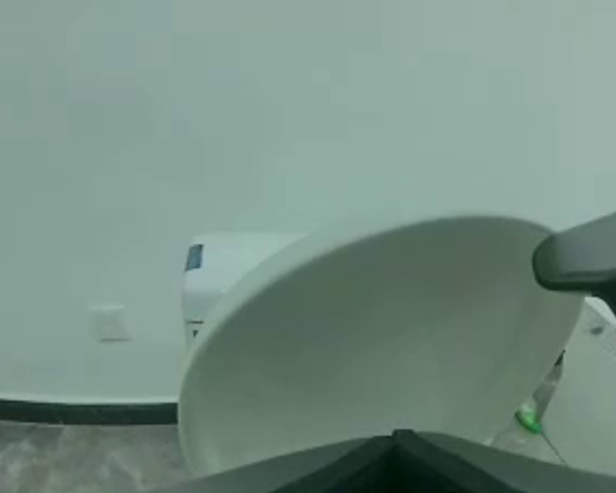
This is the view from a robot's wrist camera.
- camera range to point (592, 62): 67cm.
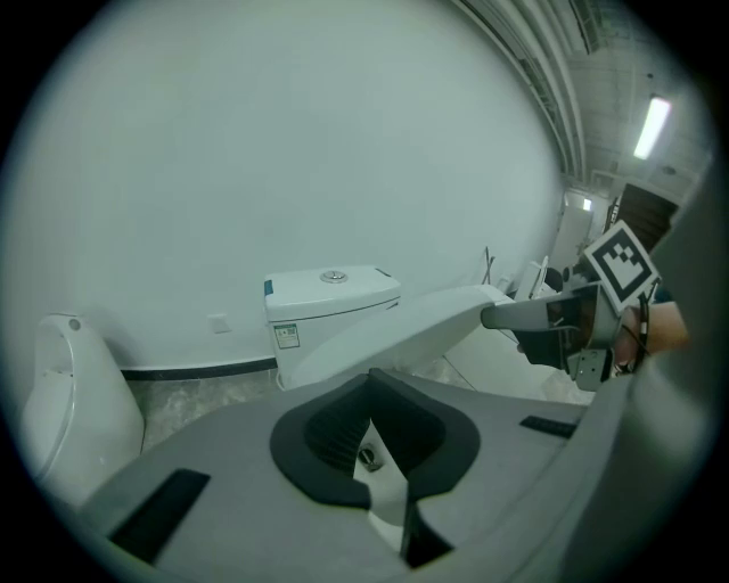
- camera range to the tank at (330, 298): 33cm.
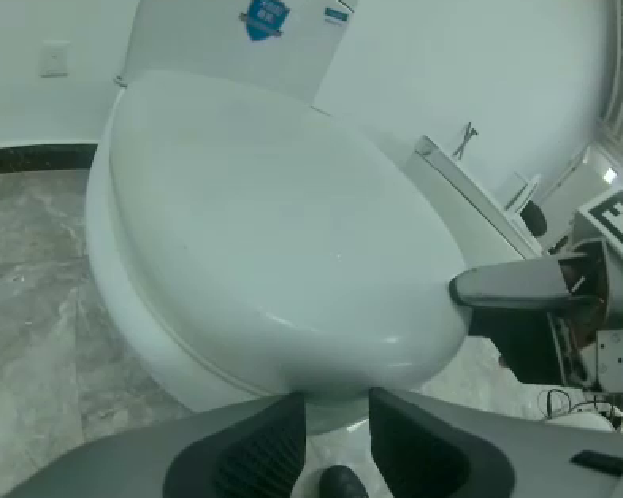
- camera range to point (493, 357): 88cm.
